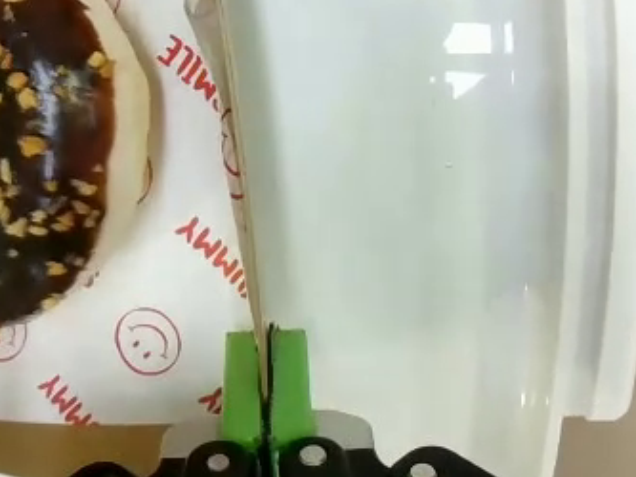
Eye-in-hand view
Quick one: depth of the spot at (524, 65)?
around 5.6 inches
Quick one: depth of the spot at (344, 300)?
around 6.7 inches
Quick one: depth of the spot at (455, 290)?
around 6.5 inches
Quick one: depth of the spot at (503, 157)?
around 5.9 inches
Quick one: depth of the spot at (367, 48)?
around 5.8 inches
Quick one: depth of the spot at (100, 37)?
around 5.1 inches
